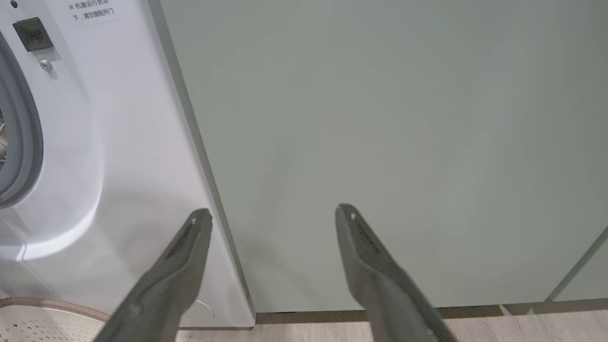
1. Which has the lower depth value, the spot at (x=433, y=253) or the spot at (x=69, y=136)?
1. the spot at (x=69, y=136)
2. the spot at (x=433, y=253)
1
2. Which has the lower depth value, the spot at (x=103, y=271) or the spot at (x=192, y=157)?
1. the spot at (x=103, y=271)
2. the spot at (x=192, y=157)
2
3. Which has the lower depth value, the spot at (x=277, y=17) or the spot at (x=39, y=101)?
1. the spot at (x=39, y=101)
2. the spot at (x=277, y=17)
2
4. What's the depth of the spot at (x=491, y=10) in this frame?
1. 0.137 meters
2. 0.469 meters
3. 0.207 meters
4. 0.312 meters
3
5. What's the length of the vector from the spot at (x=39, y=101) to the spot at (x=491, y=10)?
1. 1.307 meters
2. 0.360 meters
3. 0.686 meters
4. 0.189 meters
2
